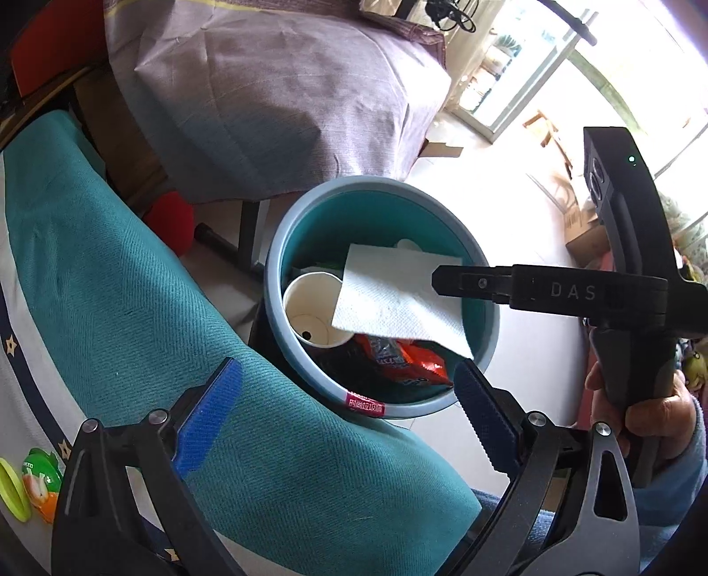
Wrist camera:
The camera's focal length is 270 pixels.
### What's the camera's distance to the spot at x=313, y=454 in m? Format: JSON
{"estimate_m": 0.12}

### Depth check: is the teal tablecloth located at x=133, y=310 in front of the spot at x=368, y=184 from the camera's point of view? Format: JSON
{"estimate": true}

### Camera-to-spot at x=472, y=114 range in m? Format: JSON
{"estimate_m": 1.23}

### Less than 0.11 m from the camera: is that where the spot at x=367, y=341 is? Format: JSON
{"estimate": false}

### How far does the camera sit from the spot at x=202, y=434 in m? Format: JSON
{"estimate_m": 0.07}

### Please give distance of the spot at x=472, y=114 from the teal tablecloth located at x=133, y=310. [m] Format: JSON
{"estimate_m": 1.74}

